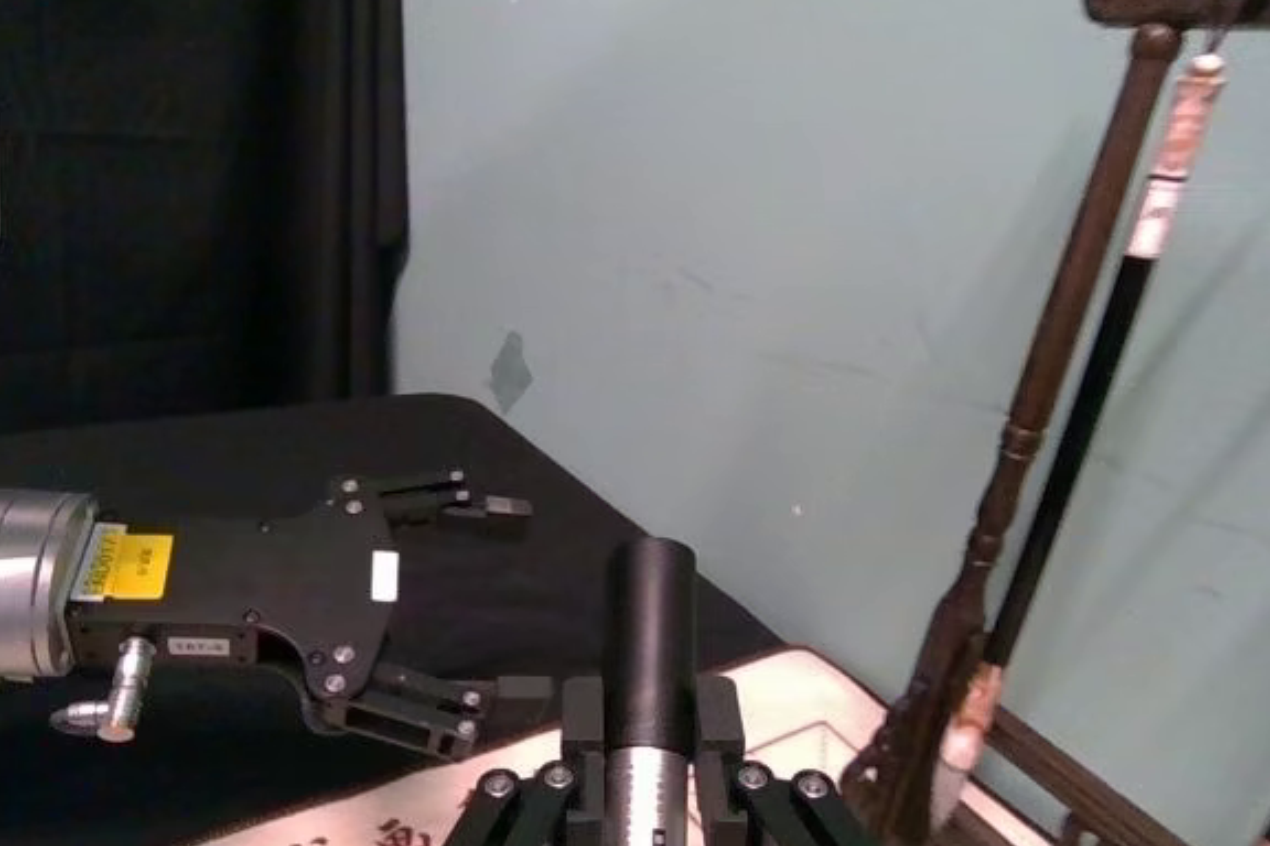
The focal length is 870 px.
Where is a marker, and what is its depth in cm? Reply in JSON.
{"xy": [651, 659], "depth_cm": 16.4}
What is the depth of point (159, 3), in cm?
79.2
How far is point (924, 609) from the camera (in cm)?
45.2
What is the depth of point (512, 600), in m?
0.530
